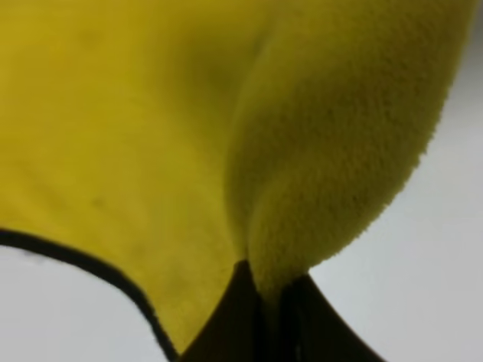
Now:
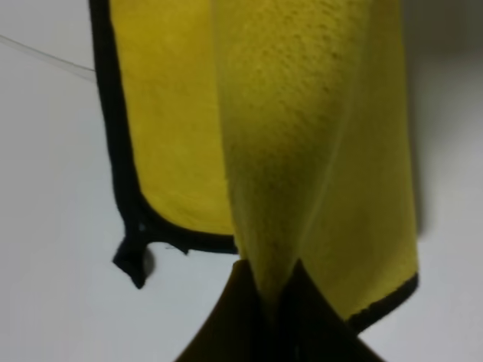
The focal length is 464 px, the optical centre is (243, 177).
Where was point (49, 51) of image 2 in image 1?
out of view
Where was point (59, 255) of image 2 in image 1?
out of view
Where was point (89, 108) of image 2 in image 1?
out of view
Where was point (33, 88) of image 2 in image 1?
out of view
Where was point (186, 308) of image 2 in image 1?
[87, 325]
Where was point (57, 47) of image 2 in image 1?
out of view
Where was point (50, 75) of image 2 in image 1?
out of view
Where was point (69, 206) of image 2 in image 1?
out of view
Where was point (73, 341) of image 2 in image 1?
out of view
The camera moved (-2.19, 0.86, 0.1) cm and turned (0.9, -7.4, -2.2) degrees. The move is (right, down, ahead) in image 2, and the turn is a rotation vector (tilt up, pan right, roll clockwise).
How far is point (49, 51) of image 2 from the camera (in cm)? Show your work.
In image 1: out of view, so can't triangulate
Depth ≈ 24.3 cm
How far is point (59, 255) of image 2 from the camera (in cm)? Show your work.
In image 1: out of view, so can't triangulate
Depth ≈ 27.6 cm
